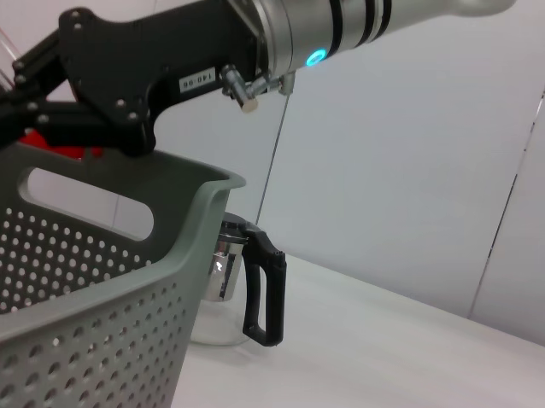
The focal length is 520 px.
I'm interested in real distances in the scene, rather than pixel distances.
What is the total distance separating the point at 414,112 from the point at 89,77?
0.660 metres

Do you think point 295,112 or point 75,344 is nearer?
point 75,344

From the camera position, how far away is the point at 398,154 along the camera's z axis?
85.7cm

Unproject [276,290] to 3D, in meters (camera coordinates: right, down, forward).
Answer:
(0.004, 0.082, 0.490)

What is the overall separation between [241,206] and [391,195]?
270mm

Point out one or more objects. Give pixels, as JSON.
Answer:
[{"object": "bin", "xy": [102, 281]}]

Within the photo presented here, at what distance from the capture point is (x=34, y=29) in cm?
89.4

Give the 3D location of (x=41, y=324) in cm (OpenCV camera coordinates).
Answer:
(-6.9, 3.6, 15.5)

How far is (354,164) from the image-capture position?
88.4cm

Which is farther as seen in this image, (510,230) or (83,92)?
(510,230)

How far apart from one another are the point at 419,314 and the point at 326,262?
195 millimetres

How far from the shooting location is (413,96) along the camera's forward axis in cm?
84.1

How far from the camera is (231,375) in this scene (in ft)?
1.543

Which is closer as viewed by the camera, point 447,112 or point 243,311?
point 243,311

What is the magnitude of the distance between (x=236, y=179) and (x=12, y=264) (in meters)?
0.199

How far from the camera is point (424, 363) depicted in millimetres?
608

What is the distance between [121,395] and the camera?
23.5 centimetres

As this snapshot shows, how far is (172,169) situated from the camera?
33.5 centimetres
